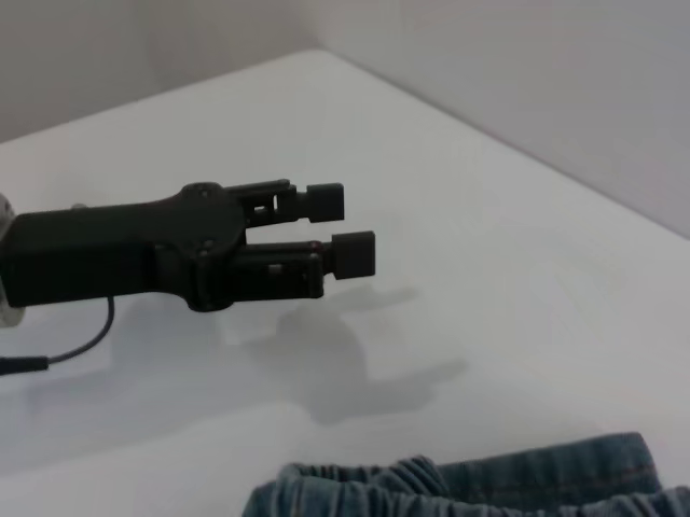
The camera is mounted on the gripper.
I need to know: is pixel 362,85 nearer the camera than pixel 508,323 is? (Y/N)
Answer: N
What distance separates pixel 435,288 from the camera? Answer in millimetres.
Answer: 381
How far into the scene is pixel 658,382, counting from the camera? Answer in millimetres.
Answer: 311
